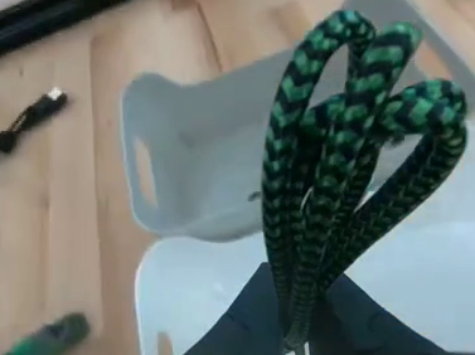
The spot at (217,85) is 5.0 centimeters above the table.
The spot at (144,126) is 6.0 centimeters above the table.
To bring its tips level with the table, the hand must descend 14.5 centimeters.
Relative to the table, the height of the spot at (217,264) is 4.6 centimeters.
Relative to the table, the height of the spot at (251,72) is 4.9 centimeters.
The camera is 24.7 centimeters above the table.
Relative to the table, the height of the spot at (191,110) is 3.9 centimeters.
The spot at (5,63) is 0.0 centimeters above the table.
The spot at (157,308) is 6.7 centimeters above the table.
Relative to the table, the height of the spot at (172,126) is 3.6 centimeters.
